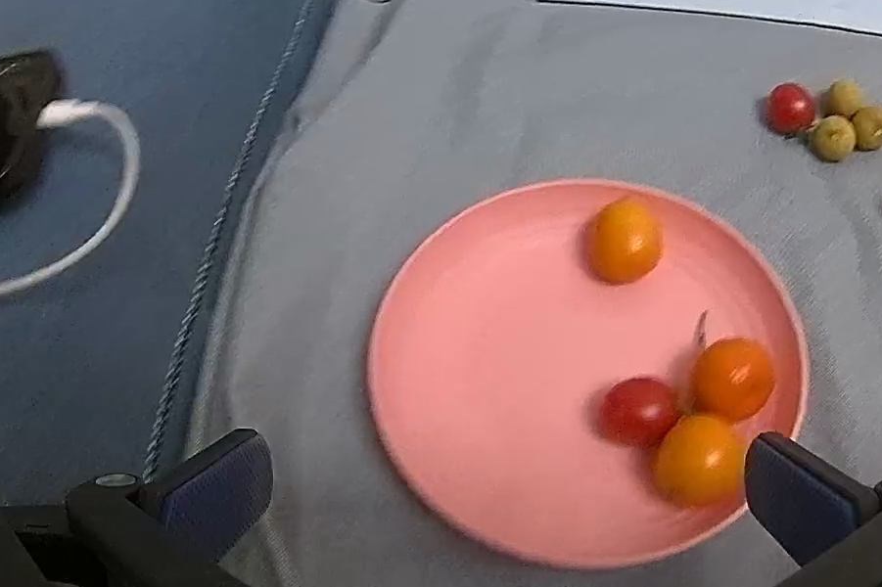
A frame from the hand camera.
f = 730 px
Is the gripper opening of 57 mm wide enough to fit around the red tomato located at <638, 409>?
Yes.

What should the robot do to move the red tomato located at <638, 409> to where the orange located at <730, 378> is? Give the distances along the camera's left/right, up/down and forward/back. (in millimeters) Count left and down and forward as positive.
-40, -12, 0

